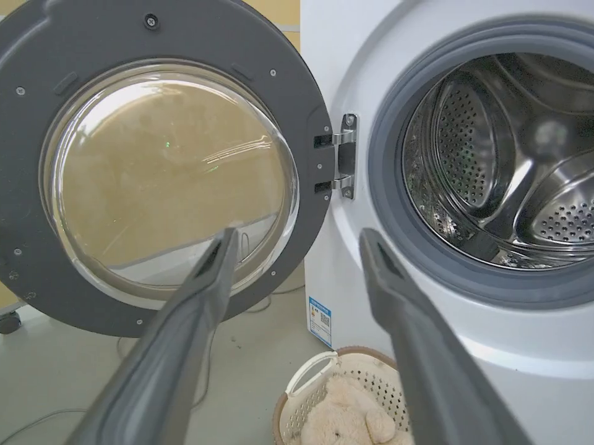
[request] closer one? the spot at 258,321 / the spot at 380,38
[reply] Comparing the spot at 258,321 and the spot at 380,38, the smaller distance from the camera belongs to the spot at 380,38.
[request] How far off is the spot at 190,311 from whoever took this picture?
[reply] The depth of the spot at 190,311 is 7.7 cm.
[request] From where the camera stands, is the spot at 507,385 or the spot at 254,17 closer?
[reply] Checking the spot at 507,385 against the spot at 254,17, the one with less depth is the spot at 254,17.
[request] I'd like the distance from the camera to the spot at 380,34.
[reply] The spot at 380,34 has a depth from the camera of 39.7 cm.
